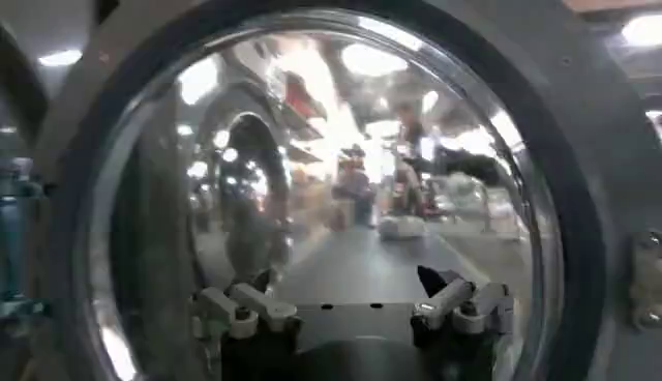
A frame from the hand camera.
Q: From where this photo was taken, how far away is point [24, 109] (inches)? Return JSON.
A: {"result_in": 12.5}
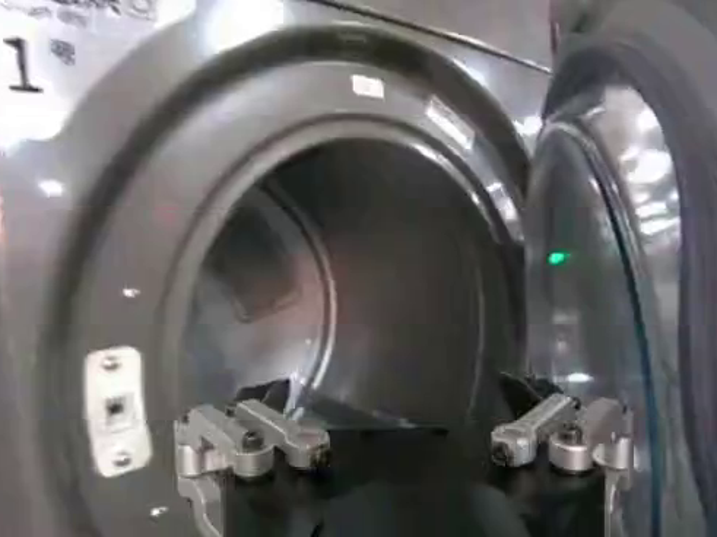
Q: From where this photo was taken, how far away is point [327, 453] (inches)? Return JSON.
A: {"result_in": 5.6}
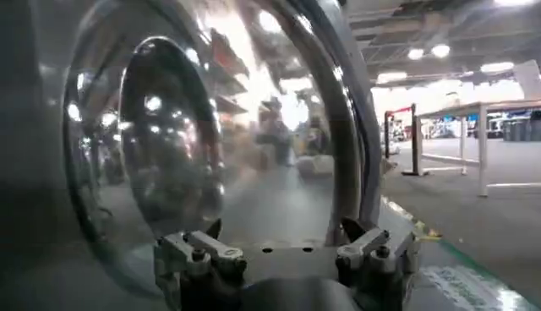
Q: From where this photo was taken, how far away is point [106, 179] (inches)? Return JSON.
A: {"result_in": 13.9}
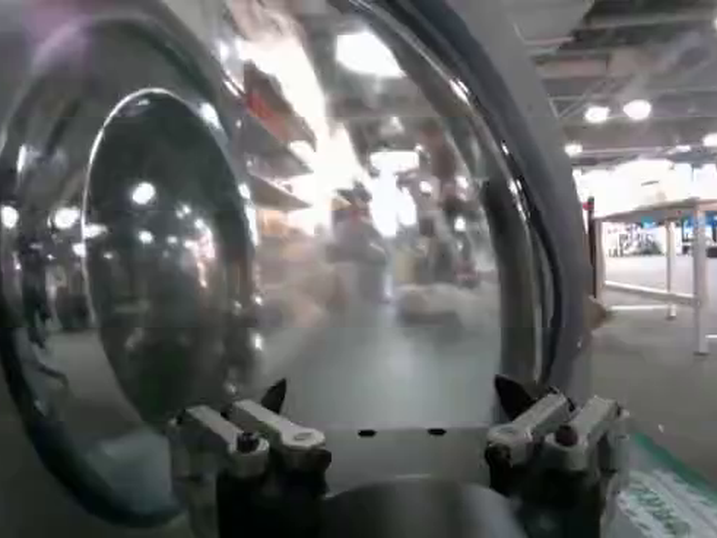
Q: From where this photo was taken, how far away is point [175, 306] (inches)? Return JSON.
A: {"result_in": 24.6}
